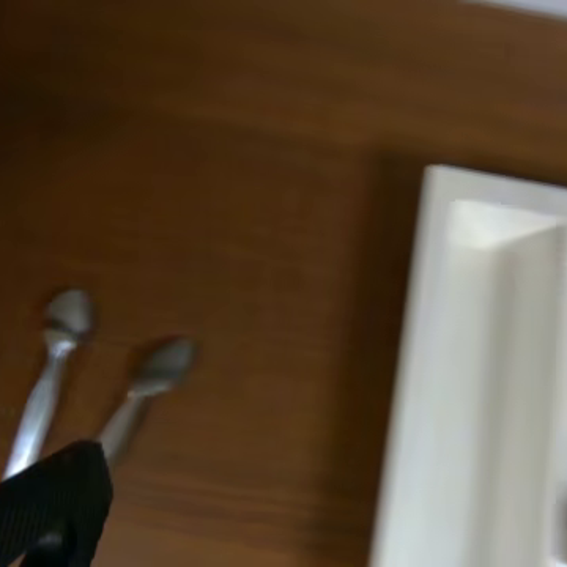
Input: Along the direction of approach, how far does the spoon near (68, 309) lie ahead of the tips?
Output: 22.3 cm.
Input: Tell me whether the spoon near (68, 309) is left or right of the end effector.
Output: Left.
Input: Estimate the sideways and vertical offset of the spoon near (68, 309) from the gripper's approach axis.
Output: 18.9 cm left; 9.0 cm down.
